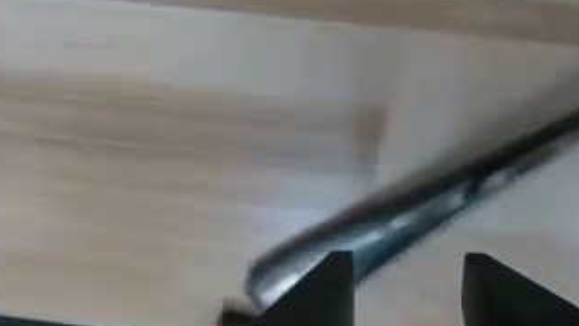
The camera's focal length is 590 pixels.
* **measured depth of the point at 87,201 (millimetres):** 141
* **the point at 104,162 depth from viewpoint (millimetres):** 131
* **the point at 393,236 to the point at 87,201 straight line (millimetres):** 71
